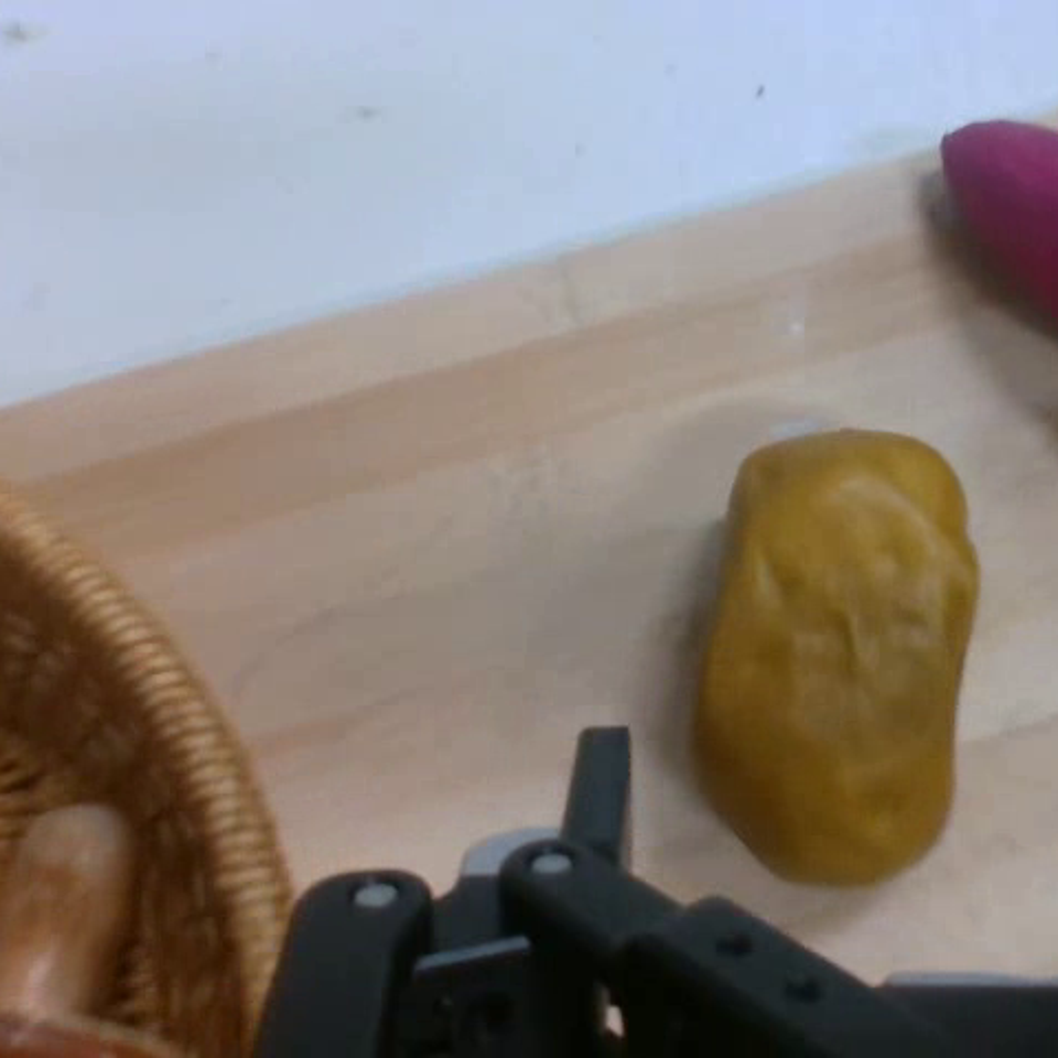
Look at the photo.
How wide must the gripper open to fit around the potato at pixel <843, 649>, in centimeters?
~5.2 centimeters.

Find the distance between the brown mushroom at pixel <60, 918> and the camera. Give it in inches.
~9.7 inches.

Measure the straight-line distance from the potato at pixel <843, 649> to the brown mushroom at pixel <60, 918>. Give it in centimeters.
~15.4 centimeters.

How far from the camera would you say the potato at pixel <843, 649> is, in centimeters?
~26.2 centimeters.

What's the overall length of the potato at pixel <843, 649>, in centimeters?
~9.5 centimeters.

